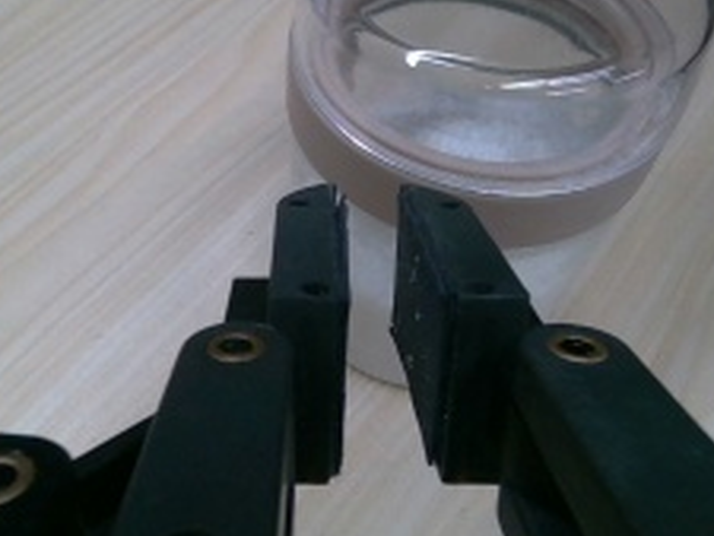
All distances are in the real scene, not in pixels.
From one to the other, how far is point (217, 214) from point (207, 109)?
0.048m

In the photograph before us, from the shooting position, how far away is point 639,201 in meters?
0.240

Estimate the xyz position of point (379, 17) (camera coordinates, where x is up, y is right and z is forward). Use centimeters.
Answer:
(5.7, 0.5, 15.4)

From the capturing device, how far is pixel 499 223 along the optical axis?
0.412 ft

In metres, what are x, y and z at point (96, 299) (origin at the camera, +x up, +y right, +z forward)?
(-0.009, -0.079, 0.204)

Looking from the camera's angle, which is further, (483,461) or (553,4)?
(553,4)

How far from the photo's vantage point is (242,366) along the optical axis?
0.071 metres

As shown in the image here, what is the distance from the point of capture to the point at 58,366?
193mm

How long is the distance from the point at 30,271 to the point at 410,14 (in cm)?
13.8

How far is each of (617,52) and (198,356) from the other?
11.6 centimetres

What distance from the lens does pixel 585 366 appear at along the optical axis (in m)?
0.073

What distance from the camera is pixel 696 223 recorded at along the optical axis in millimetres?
237

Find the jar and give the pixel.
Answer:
[506, 55]

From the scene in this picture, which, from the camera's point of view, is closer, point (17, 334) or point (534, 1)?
point (534, 1)

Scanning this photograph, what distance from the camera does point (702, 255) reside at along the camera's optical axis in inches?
9.04

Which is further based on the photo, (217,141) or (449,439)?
(217,141)

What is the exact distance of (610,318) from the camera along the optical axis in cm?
21.5

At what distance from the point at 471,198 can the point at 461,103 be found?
0.018 m
